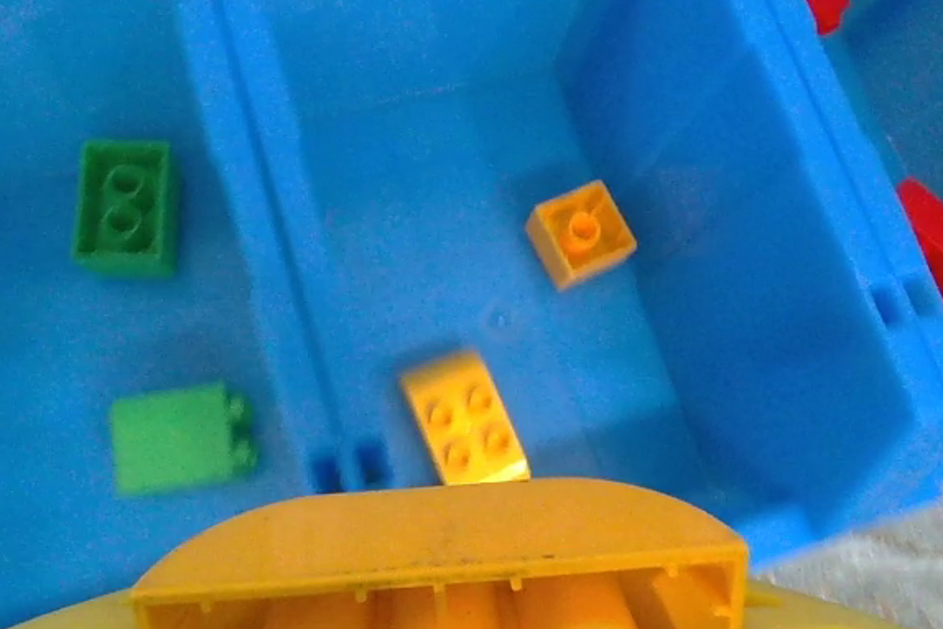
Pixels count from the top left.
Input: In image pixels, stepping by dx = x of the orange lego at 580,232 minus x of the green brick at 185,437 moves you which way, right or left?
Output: right
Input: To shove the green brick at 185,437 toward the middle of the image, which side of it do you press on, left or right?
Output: left
